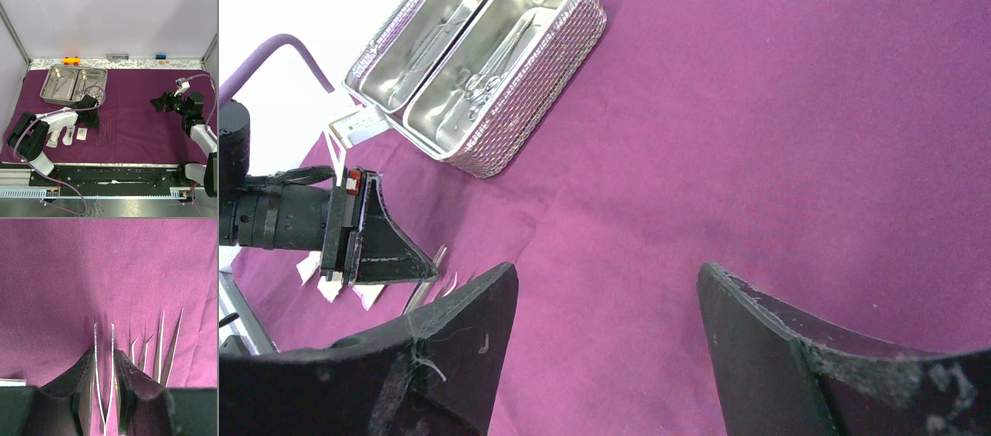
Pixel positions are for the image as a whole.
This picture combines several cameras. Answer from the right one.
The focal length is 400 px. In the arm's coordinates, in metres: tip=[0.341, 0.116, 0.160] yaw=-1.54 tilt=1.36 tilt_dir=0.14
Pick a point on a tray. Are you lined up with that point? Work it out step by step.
Tray: at (524, 114)
Going straight down, the gripper lands at: (705, 338)
Offset right in the picture ~ -0.157 m
Offset up in the picture ~ 0.235 m
Picture right, in the arm's axes = (cos(yaw), sin(yaw)) = (cos(-1.54), sin(-1.54)) = (0.031, -1.000)
Picture up, in the arm's axes = (-sin(yaw), cos(yaw)) = (1.000, 0.031)
Move = offset right * picture right + offset up * picture up = -0.157 * (0.031, -1.000) + 0.235 * (1.000, 0.031) = (0.230, 0.164) m
New position = tip + move = (0.341, 0.116) + (0.230, 0.164) = (0.571, 0.280) m
Length of the move = sqrt(0.230**2 + 0.164**2) = 0.282 m
Lined up (within 0.02 m)? 0.282 >= 0.02, so no
